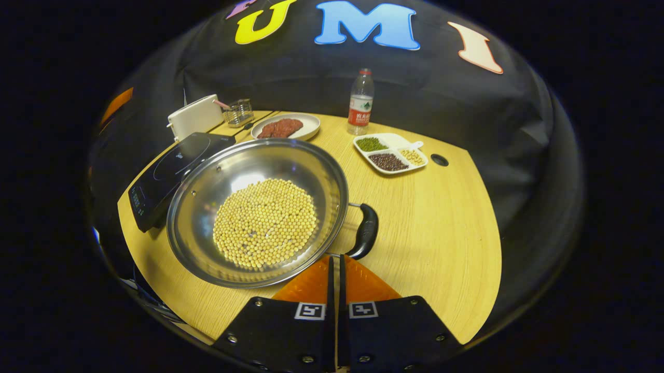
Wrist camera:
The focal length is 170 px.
Q: Report the depth value at pixel (397, 85). Give it in cm.
A: Approximately 38.2 cm
Q: which one is more distant pixel (373, 153) or pixel (299, 287)
A: Pixel (373, 153)
Q: How far away from the viewer does pixel (364, 137) sit? Give it in cm.
A: Approximately 41.1 cm
Q: Let me know whether pixel (373, 309) is farther from the camera than 2.8 cm. Return a boolean.
A: True
Q: Is pixel (296, 233) less than 9.2 cm out from the lens? Return a boolean.
A: False
Q: What's the as-the-crow-flies distance from pixel (296, 233) to pixel (322, 271)? Give it in cm.
A: Approximately 10.6 cm
Q: how far away is pixel (322, 271) from the camera in this shot
Give it in cm.
A: Approximately 11.4 cm
